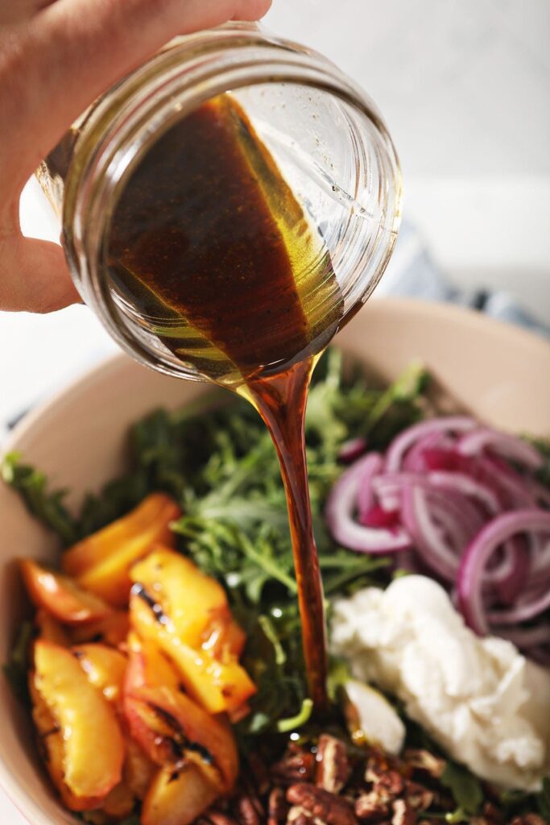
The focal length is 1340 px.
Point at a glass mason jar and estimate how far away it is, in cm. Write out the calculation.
Pixel: (295, 139)
Edges: (55, 206), (388, 139)
Span in the image = sqrt((388 - 55)^2 + (206 - 139)^2) = 340 px
Actual span ≈ 8.8 cm
Depth = focal length * actual span / span in the image = 1340 * 8.8 / 340 = 34.7 cm
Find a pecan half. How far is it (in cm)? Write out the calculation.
Pixel: (332, 764)
Edges: (328, 733), (333, 793)
Span in the image = sqrt((333 - 328)^2 + (793 - 733)^2) = 60 px
Actual span ≈ 2.0 cm
Depth = focal length * actual span / span in the image = 1340 * 2.0 / 60 = 44.7 cm
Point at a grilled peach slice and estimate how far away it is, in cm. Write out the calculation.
Pixel: (80, 725)
Edges: (50, 643), (105, 796)
Span in the image = sqrt((105 - 50)^2 + (796 - 643)^2) = 163 px
Actual span ≈ 5.4 cm
Depth = focal length * actual span / span in the image = 1340 * 5.4 / 163 = 44.4 cm
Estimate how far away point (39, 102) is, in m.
0.318
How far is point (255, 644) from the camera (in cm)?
49.2
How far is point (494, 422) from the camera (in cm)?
58.3
